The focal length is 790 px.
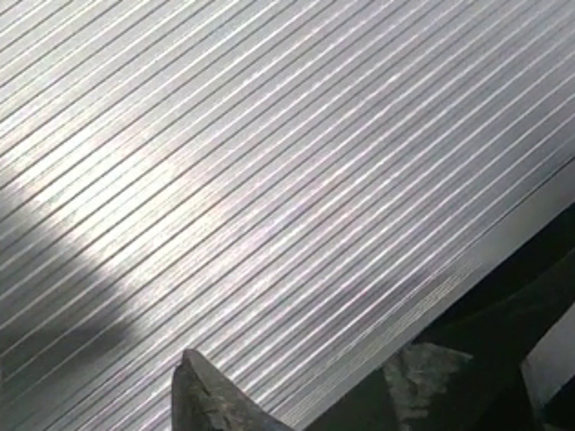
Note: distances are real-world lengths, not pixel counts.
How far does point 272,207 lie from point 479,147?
55 mm

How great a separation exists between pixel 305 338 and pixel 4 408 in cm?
7.0

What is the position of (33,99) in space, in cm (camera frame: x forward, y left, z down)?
(13.0, 4.3, -2.0)

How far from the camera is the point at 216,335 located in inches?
6.65

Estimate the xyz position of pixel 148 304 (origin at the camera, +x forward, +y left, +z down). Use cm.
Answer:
(15.6, 2.8, 1.8)

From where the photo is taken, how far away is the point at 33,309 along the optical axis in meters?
0.141

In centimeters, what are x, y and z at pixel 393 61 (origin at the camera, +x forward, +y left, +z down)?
(17.5, -2.0, -3.2)

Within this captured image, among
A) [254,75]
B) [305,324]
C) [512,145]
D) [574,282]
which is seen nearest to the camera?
[254,75]

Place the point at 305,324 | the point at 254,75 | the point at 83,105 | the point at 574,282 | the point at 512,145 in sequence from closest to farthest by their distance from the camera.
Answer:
the point at 83,105, the point at 254,75, the point at 305,324, the point at 512,145, the point at 574,282

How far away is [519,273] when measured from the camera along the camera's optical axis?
228 mm

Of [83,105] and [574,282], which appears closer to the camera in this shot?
[83,105]

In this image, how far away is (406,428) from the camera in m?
0.257

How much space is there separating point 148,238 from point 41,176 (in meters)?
0.026

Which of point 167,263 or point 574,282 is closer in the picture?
point 167,263

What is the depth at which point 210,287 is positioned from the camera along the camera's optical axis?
16.5 centimetres

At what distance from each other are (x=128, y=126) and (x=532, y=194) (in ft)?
0.363

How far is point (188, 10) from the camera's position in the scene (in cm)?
14.3

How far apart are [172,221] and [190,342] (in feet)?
0.092

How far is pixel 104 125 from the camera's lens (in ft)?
0.455

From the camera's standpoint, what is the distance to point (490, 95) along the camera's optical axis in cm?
19.4

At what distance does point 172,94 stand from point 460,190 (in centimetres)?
8.0

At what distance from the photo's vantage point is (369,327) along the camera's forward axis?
7.62 inches

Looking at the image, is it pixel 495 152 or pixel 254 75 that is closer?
pixel 254 75
